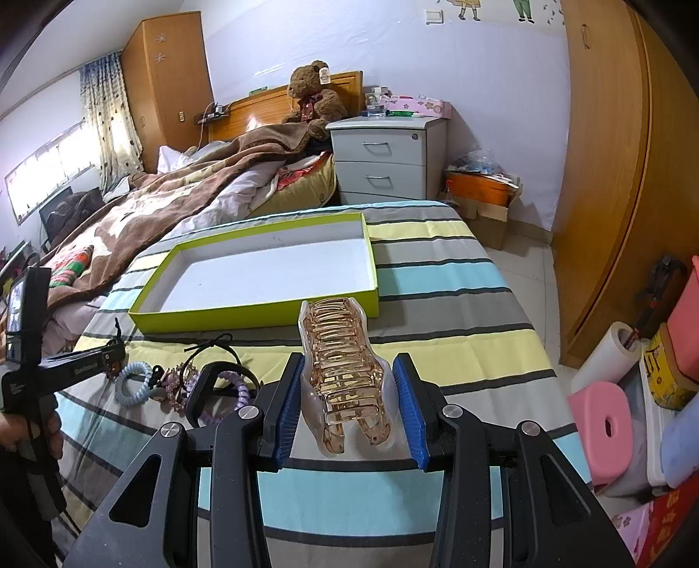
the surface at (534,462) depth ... 1.9 in
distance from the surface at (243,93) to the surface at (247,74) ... 6.4 in
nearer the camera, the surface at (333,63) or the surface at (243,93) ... the surface at (333,63)
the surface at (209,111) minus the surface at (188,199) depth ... 28.5 in
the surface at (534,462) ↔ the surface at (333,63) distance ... 67.1 in
